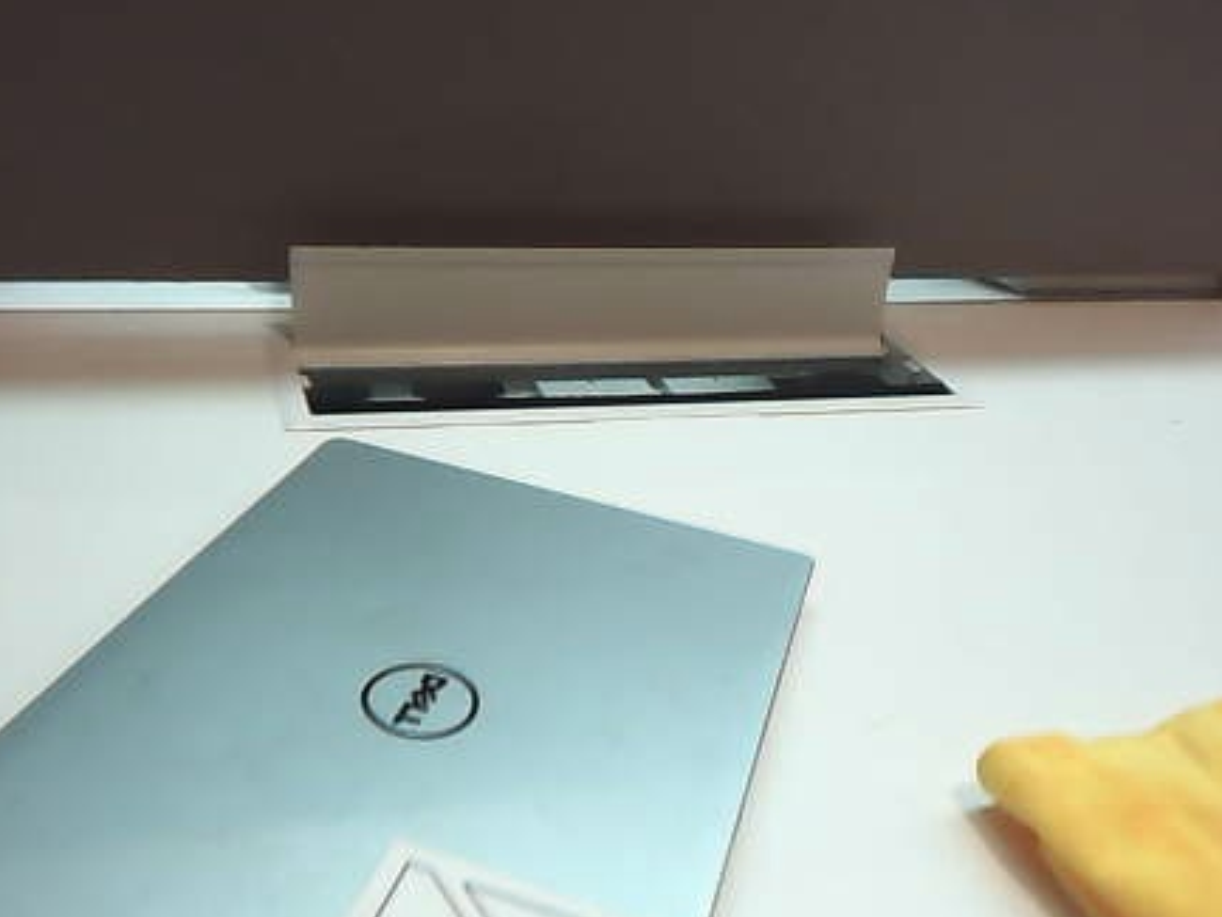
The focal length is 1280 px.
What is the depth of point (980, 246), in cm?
87.0
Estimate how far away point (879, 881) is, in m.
0.419
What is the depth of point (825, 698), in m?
0.500
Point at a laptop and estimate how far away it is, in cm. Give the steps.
Pixel: (402, 777)
Edges: (17, 716), (709, 916)
Size in the image = √((709 - 17)² + (916 - 716)²) = 720 px
Actual size ≈ 22.8 cm
Distance = focal length × actual size / size in the image = 1280 × 22.8 / 720 = 40.5 cm
